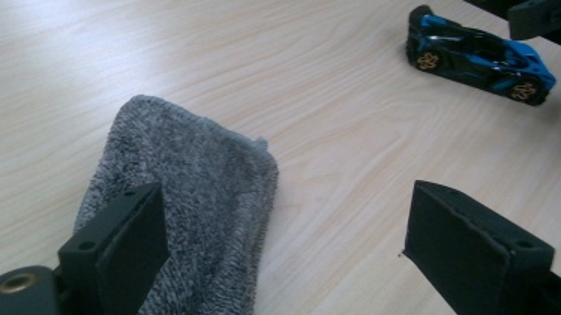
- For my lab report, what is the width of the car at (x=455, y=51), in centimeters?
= 5.1
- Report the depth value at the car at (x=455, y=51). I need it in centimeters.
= 30.1
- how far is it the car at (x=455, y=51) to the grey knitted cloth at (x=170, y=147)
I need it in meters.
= 0.288
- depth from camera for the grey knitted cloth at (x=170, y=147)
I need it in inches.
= 6.3
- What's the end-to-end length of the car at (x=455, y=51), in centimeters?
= 13.7
